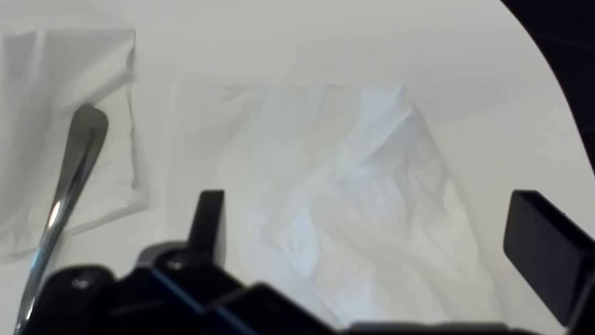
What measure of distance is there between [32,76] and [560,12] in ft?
3.27

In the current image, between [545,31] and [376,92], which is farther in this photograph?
[545,31]

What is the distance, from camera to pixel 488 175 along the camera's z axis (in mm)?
237

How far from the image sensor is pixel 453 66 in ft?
0.79

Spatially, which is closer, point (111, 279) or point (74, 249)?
point (111, 279)

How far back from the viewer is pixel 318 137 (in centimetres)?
24.3

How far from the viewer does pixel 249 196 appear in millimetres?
244

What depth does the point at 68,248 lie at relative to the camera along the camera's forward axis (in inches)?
9.75

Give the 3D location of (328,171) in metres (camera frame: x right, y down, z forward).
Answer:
(0.014, 0.002, 0.242)

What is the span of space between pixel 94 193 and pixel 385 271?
0.14m

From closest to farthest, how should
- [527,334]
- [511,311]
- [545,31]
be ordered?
[527,334], [511,311], [545,31]

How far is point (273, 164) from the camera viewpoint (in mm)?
244

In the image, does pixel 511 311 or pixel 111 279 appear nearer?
pixel 111 279

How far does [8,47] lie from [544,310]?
0.25 m

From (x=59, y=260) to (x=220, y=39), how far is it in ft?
0.43

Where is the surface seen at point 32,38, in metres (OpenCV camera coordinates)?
(-0.115, -0.056, 0.218)

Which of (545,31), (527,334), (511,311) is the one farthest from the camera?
(545,31)

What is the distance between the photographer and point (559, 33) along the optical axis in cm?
97.4

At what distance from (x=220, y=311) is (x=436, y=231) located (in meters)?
0.16

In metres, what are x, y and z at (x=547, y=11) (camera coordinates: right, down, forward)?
(0.459, -0.288, 0.981)

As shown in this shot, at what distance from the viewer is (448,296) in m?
0.23

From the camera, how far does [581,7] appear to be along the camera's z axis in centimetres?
97.9

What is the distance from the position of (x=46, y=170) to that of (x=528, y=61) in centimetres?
23.2
